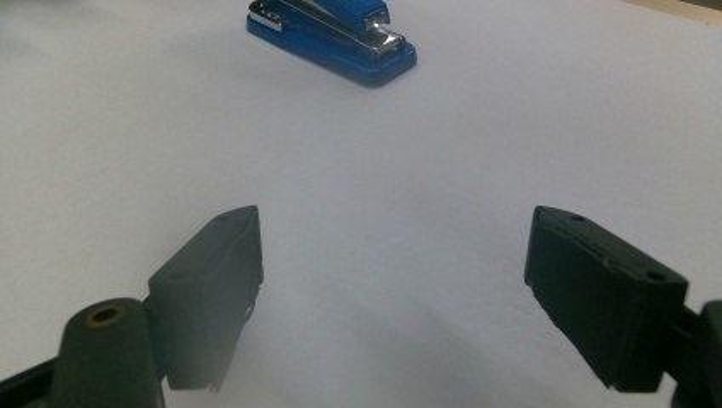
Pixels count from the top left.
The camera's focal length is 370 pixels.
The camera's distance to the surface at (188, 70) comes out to 24.4 centimeters.
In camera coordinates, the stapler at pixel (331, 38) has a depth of 24.3 centimeters.
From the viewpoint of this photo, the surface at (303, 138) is 19.9 centimeters away.
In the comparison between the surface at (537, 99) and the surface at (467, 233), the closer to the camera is the surface at (467, 233).
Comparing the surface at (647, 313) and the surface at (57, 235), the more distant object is the surface at (57, 235).
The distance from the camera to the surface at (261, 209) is 16.7 centimeters.
